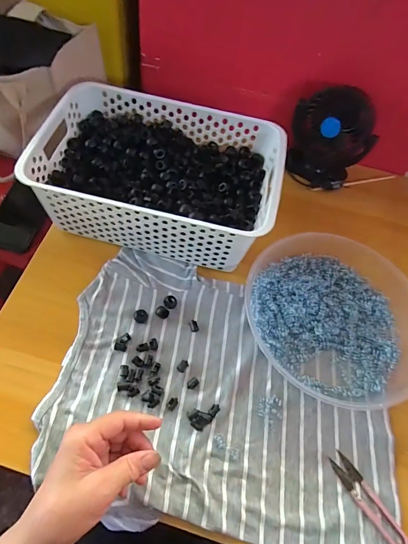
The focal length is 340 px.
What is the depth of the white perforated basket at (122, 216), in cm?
47.2
